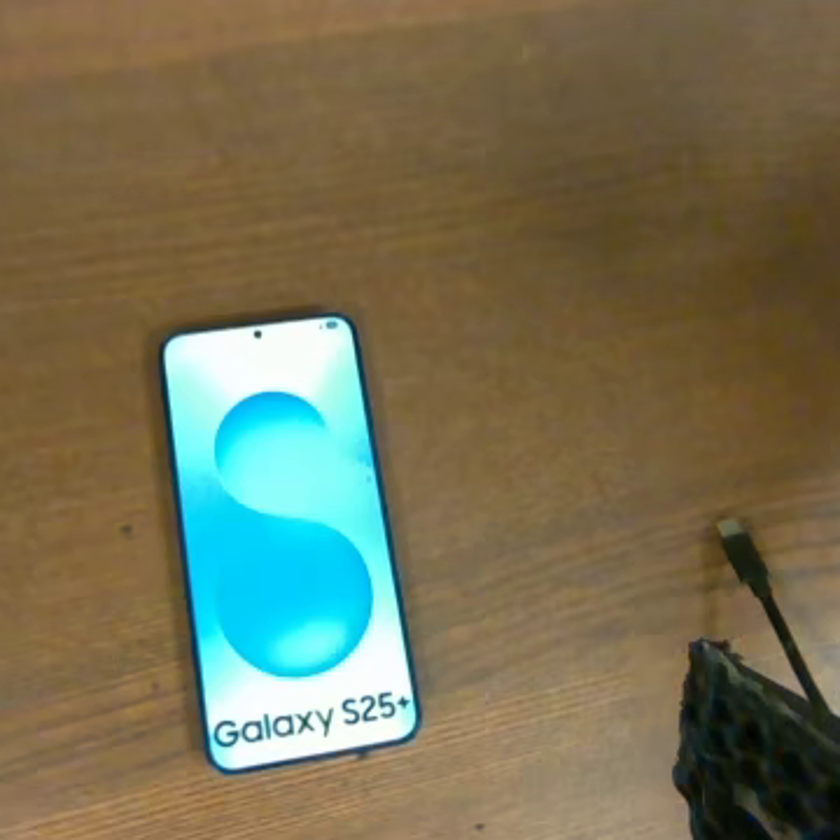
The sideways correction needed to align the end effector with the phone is 2 cm left.
